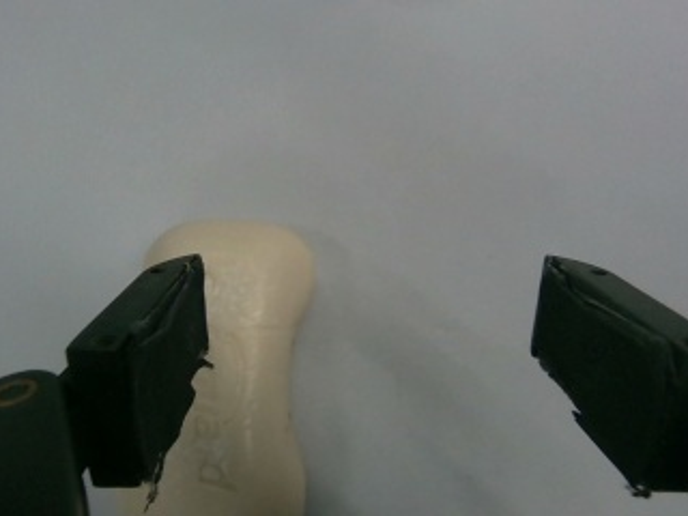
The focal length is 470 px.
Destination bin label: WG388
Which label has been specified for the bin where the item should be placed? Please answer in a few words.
WG388
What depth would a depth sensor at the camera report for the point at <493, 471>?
15 cm.
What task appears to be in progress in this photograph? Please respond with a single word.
Grasping
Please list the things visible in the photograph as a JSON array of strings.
["cream-coloured bar with embossed lettering", "black gripper fingers", "pale surface"]
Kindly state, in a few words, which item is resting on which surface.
Cream-coloured bar on a pale surface
